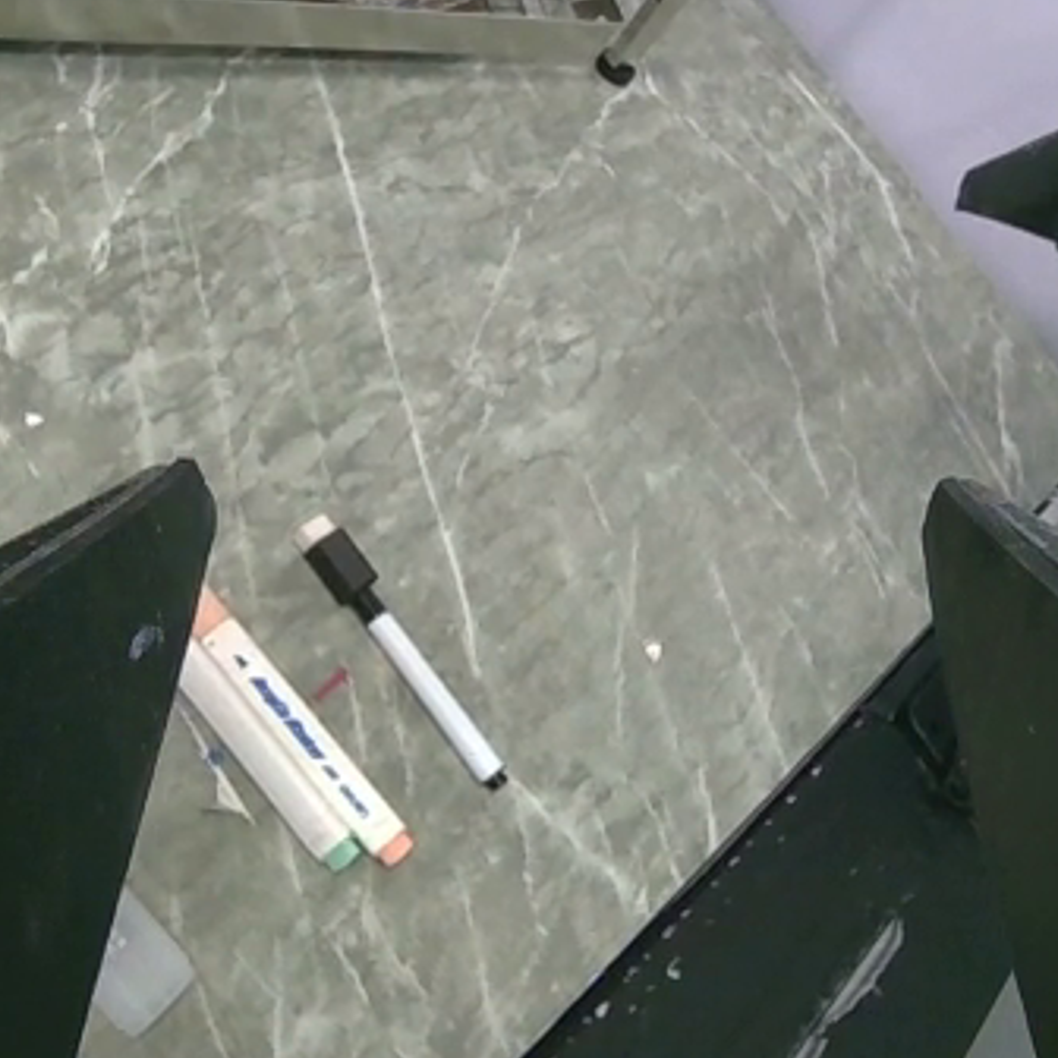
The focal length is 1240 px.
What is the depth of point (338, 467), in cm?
45.7
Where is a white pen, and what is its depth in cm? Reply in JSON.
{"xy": [329, 549], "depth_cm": 42.5}
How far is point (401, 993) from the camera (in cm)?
36.9
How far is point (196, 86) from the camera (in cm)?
51.6
